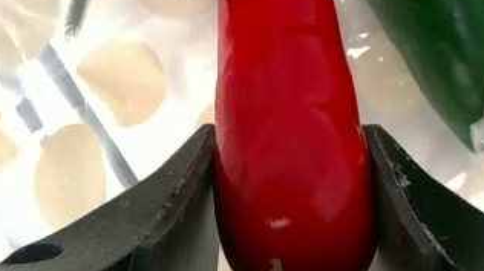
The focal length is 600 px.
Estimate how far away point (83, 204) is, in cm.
21.5
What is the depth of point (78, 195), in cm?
21.5
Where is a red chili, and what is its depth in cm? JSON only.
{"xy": [294, 202], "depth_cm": 10.9}
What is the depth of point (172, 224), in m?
0.09
